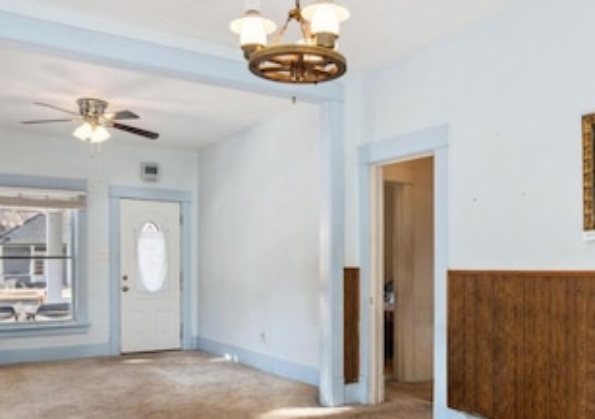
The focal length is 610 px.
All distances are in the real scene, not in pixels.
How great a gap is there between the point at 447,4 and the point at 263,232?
12.0ft

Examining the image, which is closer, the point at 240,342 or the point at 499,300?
the point at 499,300

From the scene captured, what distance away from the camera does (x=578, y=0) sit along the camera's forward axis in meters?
3.54

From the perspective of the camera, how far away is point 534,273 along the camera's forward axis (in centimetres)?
358

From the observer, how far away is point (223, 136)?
7.83 metres

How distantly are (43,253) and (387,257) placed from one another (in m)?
4.44

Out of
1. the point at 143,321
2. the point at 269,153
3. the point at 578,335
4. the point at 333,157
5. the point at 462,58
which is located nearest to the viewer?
the point at 578,335

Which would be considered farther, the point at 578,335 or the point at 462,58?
the point at 462,58

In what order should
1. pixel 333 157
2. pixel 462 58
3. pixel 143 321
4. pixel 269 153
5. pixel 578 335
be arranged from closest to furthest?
pixel 578 335, pixel 462 58, pixel 333 157, pixel 269 153, pixel 143 321

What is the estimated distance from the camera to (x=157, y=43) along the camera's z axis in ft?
14.8

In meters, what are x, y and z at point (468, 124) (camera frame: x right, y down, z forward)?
(1.17, -0.56, 4.18)

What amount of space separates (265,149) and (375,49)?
2573 mm

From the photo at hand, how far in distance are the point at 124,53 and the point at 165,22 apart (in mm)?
345

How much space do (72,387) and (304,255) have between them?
2598 mm

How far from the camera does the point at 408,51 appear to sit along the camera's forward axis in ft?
15.6

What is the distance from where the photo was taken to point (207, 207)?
27.7 feet

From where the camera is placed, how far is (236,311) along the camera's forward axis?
7.50m

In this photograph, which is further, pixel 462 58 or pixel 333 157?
pixel 333 157

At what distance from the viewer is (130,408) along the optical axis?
16.3 feet

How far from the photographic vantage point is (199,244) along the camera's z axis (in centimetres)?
864

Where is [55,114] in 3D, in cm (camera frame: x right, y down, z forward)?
(-257, -97, 686)

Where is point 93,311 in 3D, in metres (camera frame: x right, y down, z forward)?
(-2.61, 1.34, 7.93)

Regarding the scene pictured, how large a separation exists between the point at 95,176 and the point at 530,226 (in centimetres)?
599
